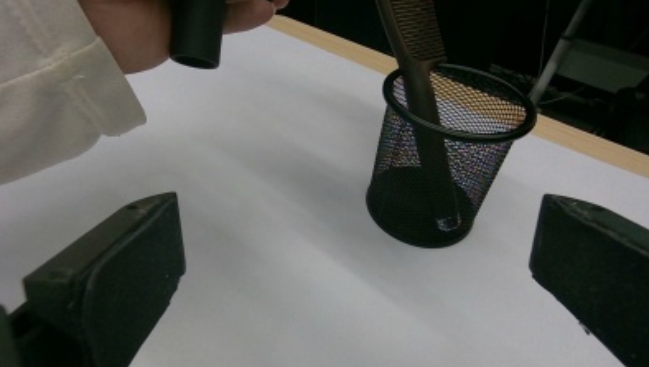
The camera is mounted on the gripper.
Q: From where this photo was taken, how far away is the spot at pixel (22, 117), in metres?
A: 0.148 m.
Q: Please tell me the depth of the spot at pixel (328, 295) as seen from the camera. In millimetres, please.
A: I'd estimate 218 mm.
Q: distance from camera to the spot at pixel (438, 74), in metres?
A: The camera is 0.243 m from the spot at pixel (438, 74).
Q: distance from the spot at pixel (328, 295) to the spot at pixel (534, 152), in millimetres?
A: Roughly 257 mm.
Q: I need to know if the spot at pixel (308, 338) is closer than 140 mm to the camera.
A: nope
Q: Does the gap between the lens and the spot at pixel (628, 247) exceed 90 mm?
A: nope
